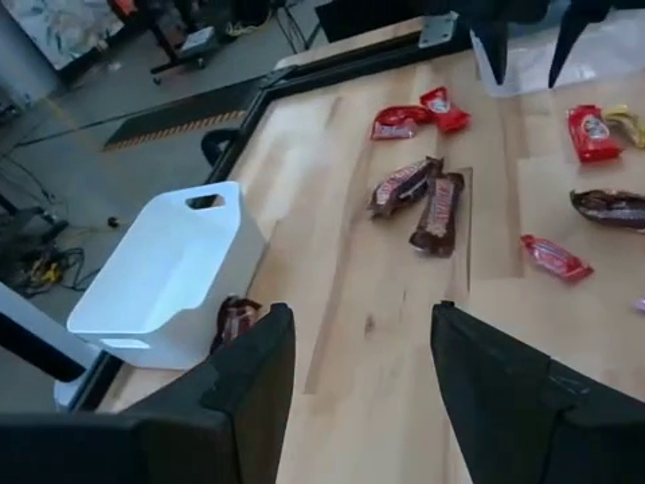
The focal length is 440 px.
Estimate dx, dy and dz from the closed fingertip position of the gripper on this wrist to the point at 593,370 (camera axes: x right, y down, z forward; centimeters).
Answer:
(17.0, 6.5, 17.6)

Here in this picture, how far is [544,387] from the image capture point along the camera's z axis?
64mm

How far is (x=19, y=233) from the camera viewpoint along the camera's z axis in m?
3.031

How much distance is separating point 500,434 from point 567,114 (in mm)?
490

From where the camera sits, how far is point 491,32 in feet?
1.227

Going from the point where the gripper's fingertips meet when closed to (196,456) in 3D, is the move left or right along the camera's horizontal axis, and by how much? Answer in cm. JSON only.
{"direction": "left", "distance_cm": 2.5}

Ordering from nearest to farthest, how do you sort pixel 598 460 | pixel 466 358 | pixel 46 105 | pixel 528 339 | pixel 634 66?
pixel 598 460 → pixel 466 358 → pixel 528 339 → pixel 634 66 → pixel 46 105

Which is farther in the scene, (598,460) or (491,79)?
(491,79)

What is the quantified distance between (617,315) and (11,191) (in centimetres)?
409.2

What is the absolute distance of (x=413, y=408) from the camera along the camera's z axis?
0.316m

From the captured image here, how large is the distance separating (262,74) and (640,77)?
3415 millimetres

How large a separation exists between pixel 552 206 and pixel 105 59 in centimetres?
701.5

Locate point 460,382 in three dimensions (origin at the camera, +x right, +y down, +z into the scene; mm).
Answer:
(28, 29, 88)

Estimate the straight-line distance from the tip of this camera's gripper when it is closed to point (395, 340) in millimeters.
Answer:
262

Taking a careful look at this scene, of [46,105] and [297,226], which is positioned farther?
[46,105]

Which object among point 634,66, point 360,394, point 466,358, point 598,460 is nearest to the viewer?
point 598,460

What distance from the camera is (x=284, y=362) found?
0.291ft

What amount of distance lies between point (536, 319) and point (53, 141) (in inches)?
206.91

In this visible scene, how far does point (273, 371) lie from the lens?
0.262 feet

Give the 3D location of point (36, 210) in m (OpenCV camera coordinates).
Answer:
(-2.062, -0.228, 3.132)

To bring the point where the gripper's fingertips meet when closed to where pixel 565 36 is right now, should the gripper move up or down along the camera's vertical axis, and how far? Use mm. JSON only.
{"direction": "up", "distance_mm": 184}

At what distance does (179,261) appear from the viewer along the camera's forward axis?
0.549 meters

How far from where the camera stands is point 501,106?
52.1 cm

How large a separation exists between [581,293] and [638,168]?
0.148m

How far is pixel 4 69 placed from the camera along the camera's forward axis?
203.54 inches

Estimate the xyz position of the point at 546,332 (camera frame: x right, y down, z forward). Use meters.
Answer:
(0.164, 0.066, 0.315)

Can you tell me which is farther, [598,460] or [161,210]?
[161,210]
